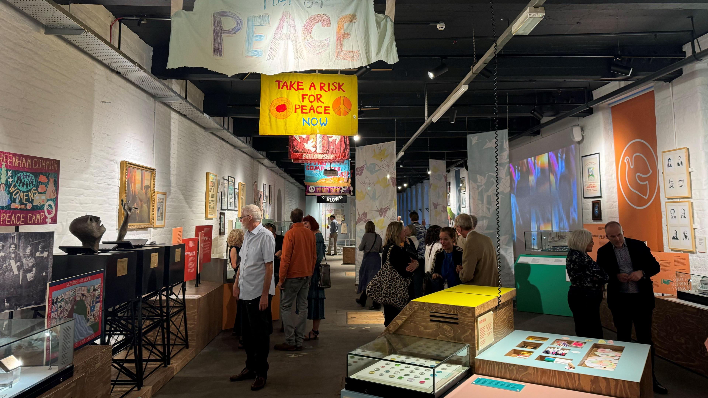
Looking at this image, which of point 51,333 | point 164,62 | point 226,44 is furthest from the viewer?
point 164,62

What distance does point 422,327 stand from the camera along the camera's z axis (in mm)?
2568

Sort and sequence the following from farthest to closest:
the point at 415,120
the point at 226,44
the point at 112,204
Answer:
the point at 415,120 > the point at 112,204 > the point at 226,44

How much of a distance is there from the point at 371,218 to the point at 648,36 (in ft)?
19.0

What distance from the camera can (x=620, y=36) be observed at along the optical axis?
5820 millimetres

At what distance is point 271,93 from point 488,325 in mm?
3820

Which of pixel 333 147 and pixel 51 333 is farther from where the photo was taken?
pixel 333 147

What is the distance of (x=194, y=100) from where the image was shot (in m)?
7.48

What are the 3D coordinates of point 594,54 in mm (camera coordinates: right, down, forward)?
(3906, -2357, 6523)

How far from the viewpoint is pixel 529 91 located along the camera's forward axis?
869 centimetres

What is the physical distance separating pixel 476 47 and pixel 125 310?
5916 millimetres

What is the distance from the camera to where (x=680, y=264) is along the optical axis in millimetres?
5645

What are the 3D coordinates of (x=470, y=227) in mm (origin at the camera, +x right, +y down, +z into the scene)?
(1431, 355, 4934)

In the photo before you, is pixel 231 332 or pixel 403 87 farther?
pixel 403 87

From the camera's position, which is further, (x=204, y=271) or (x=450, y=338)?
(x=204, y=271)

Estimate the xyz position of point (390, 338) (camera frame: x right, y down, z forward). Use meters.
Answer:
(0.24, 0.90, 2.59)

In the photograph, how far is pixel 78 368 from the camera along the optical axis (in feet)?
8.14

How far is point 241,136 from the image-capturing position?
34.0 feet

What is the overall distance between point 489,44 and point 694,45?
2.76 meters

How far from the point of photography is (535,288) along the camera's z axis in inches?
291

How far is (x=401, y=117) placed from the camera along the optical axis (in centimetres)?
905

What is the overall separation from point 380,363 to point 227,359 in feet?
10.7

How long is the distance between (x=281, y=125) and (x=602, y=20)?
15.0 feet
